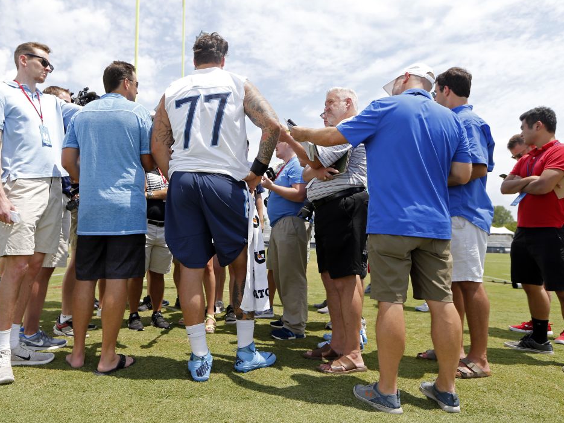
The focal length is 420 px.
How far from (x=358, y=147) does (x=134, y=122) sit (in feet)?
6.11

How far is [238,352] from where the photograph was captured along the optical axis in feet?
10.4

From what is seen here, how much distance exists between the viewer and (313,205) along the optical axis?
12.1 feet

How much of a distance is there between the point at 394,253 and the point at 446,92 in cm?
184

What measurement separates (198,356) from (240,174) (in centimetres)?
135

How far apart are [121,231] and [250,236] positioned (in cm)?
100

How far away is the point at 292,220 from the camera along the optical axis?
15.2ft

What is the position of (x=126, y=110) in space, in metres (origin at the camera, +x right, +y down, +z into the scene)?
(-1.22, -0.79, 3.23)

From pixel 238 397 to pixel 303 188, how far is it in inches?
95.3

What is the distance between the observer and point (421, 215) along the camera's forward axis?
2611 millimetres

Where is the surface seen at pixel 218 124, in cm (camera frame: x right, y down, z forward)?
(-47, -64, 307)

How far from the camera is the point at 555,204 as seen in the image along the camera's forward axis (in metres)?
4.06

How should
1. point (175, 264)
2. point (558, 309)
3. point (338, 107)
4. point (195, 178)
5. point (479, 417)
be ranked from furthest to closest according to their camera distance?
point (558, 309)
point (175, 264)
point (338, 107)
point (195, 178)
point (479, 417)

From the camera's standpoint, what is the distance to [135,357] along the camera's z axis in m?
3.34

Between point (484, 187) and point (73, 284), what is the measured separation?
4.04 m

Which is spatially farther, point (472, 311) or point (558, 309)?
point (558, 309)

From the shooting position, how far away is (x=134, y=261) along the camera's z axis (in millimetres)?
3176

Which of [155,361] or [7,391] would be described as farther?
[155,361]

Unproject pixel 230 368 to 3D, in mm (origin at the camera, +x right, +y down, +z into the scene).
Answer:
(-391, 1191, 3179)

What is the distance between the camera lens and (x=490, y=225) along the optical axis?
3.50 m

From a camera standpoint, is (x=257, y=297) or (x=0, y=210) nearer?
(x=0, y=210)

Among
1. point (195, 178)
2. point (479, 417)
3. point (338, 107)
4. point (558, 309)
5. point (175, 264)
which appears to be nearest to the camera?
point (479, 417)

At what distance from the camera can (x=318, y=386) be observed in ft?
9.36
